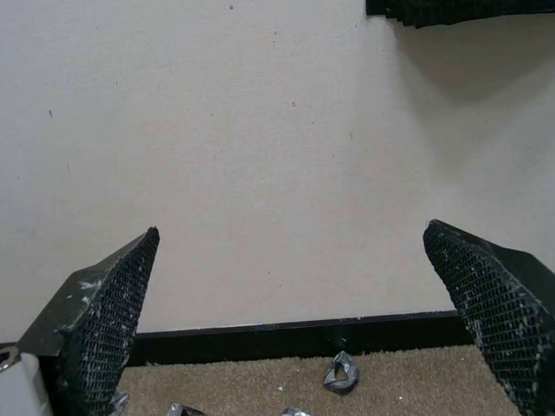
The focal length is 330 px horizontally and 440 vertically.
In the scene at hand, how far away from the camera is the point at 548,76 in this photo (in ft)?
1.412

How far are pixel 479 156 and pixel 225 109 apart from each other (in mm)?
353

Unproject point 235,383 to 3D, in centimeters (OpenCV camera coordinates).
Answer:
(-6.9, 21.5, 53.9)

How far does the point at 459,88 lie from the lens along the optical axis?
433 millimetres

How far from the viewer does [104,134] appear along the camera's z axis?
1.460 ft

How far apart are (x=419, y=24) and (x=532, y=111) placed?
0.196m

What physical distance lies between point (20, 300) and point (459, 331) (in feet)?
2.429

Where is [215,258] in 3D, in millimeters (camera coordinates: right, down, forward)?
(-97, 59, 513)

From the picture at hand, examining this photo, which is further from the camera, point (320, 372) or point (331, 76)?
point (320, 372)

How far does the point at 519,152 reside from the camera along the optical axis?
1.525 ft

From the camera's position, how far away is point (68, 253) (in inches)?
19.99

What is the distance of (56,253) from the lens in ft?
1.668

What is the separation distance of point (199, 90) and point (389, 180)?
0.279 m

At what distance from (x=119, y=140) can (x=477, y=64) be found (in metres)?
0.477

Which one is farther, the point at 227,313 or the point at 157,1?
the point at 227,313

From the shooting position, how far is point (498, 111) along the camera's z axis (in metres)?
0.444

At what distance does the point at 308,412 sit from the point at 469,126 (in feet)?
1.248

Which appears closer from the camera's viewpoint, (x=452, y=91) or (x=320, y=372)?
(x=452, y=91)

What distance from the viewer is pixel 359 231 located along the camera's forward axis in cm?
50.2

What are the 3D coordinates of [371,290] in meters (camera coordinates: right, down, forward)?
(0.152, 0.100, 0.541)

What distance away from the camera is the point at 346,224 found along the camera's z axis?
0.498m
